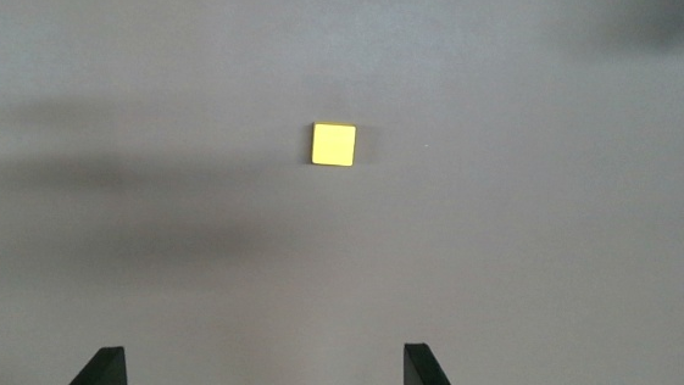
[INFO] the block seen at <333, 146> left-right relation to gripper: Right.
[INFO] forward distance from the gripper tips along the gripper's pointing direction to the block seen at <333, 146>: 42.8 cm.
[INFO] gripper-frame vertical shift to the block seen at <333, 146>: 5.4 cm up.
